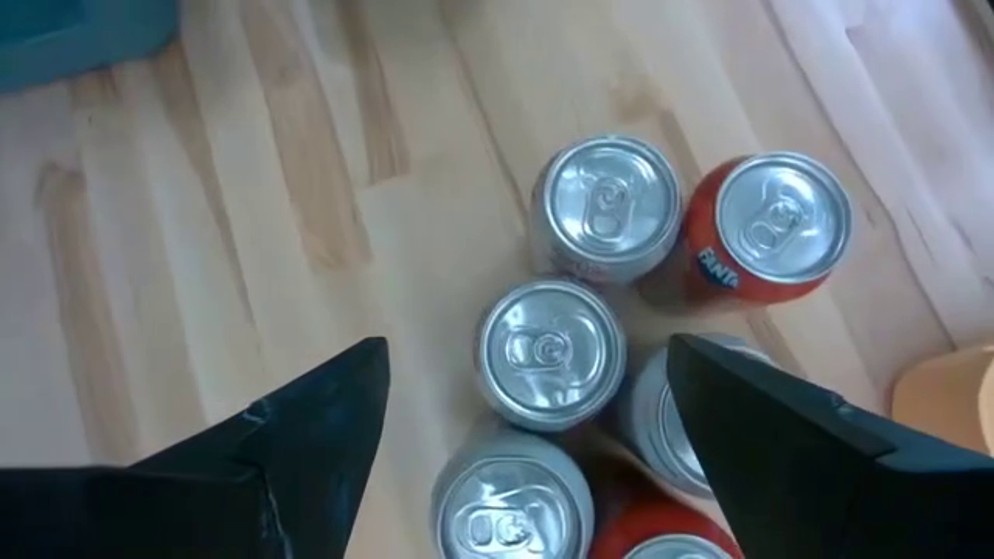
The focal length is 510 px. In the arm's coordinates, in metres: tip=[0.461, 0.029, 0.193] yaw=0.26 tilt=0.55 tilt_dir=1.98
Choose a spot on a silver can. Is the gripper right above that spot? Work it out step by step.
Silver can: pixel (550, 339)
Spot straight below the gripper: (542, 366)
Offset right in the picture ≈ 0.003 m
Offset up in the picture ≈ 0.011 m
Picture right, in the arm's axes = (cos(yaw), sin(yaw)) = (cos(0.26), sin(0.26)) = (0.966, 0.257)
Picture up, in the arm's axes = (-sin(yaw), cos(yaw)) = (-0.257, 0.966)
Move = offset right × picture right + offset up × picture up = 0.003 × (0.966, 0.257) + 0.011 × (-0.257, 0.966) = (0.000, 0.011) m
New position = tip + move = (0.461, 0.029) + (0.000, 0.011) = (0.461, 0.040) m
Distance to move = √(0.000² + 0.011²) = 0.011 m
Lined up (within 0.02 m)? 0.011 < 0.02, so yes
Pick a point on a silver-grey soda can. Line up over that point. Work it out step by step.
Silver-grey soda can: pixel (606, 196)
Spot straight below the gripper: (542, 366)
Offset right in the picture ≈ 0.026 m
Offset up in the picture ≈ 0.068 m
Picture right, in the arm's axes = (cos(yaw), sin(yaw)) = (cos(0.26), sin(0.26)) = (0.966, 0.257)
Picture up, in the arm's axes = (-sin(yaw), cos(yaw)) = (-0.257, 0.966)
Move = offset right × picture right + offset up × picture up = 0.026 × (0.966, 0.257) + 0.068 × (-0.257, 0.966) = (0.008, 0.072) m
New position = tip + move = (0.461, 0.029) + (0.008, 0.072) = (0.469, 0.101) m
Distance to move = √(0.008² + 0.072²) = 0.072 m
Lined up before the move (within 0.02 m)? 0.072 ≥ 0.02, so no
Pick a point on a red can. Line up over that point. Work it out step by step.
Red can: pixel (757, 253)
Spot straight below the gripper: (542, 366)
Offset right in the picture ≈ 0.085 m
Offset up in the picture ≈ 0.044 m
Picture right, in the arm's axes = (cos(yaw), sin(yaw)) = (cos(0.26), sin(0.26)) = (0.966, 0.257)
Picture up, in the arm's axes = (-sin(yaw), cos(yaw)) = (-0.257, 0.966)
Move = offset right × picture right + offset up × picture up = 0.085 × (0.966, 0.257) + 0.044 × (-0.257, 0.966) = (0.071, 0.064) m
New position = tip + move = (0.461, 0.029) + (0.071, 0.064) = (0.532, 0.093) m
Distance to move = √(0.071² + 0.064²) = 0.096 m
Lined up before the move (within 0.02 m)? 0.096 ≥ 0.02, so no
